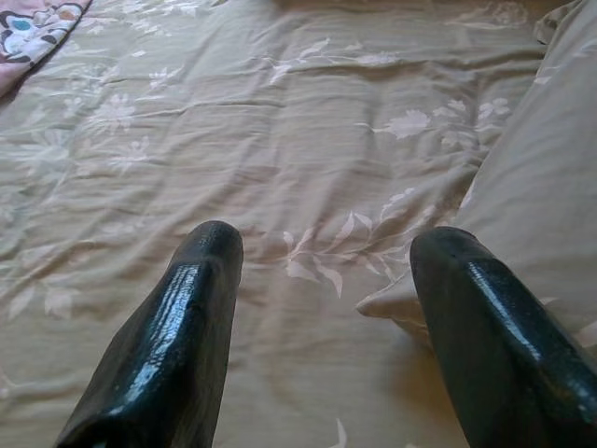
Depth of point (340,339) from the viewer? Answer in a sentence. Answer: The distance from the camera to point (340,339) is 34.5 cm.
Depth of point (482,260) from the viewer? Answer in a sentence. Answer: The distance from the camera to point (482,260) is 7.6 cm.
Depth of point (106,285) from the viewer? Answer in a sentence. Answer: The distance from the camera to point (106,285) is 38.9 cm.
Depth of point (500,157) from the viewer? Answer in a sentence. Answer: The distance from the camera to point (500,157) is 38.7 cm.
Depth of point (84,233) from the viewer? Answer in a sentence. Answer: The distance from the camera to point (84,233) is 42.9 cm.
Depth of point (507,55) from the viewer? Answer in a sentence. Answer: The distance from the camera to point (507,55) is 59.2 cm.
